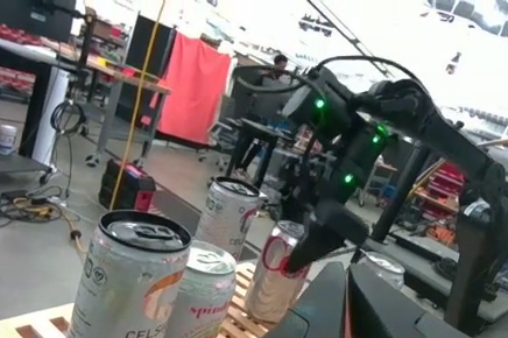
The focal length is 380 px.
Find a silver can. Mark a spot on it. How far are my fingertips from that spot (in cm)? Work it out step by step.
Where the fingertips would meet: at (347, 279), depth ≈ 11.0 cm
Silver can: at (276, 286), depth ≈ 44.8 cm
Forward = object depth − fingertip depth = 44.8 − 11.0 = 33.8 cm
Right of the fingertips ≈ -5.2 cm
Down from the fingertips ≈ 6.7 cm
Straight-line distance = √(forward² + right² + down²) = √(33.8² + (-5.2)² + 6.7²) = 34.8 cm
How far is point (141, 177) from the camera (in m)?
2.860
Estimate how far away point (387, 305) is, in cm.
7.6
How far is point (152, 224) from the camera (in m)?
0.241
